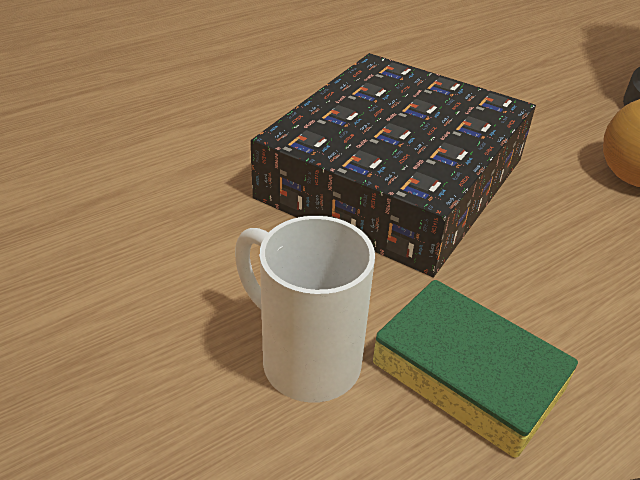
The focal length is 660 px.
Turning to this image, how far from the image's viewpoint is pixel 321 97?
1.929ft

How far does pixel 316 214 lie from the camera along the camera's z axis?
53.9cm

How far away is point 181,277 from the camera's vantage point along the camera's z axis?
1.634 feet

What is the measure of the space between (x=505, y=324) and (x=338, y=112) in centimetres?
23.8

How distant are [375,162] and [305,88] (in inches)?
9.48

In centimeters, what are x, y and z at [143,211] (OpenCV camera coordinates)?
(-14.8, -2.4, 55.5)

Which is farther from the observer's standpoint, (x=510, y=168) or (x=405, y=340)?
(x=510, y=168)

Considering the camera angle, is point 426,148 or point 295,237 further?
point 426,148

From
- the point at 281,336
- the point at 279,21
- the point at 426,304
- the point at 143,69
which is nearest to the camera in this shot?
the point at 281,336

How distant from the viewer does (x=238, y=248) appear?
16.83 inches

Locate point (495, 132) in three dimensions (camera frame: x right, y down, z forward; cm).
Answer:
(14.7, -9.0, 55.4)

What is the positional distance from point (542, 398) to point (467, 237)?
0.181m

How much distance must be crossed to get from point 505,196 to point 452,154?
0.091 metres

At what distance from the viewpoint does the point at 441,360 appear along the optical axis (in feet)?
1.346

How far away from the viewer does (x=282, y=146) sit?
0.527 m

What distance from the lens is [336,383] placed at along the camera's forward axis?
41.1 cm

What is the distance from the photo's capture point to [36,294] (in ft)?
1.573
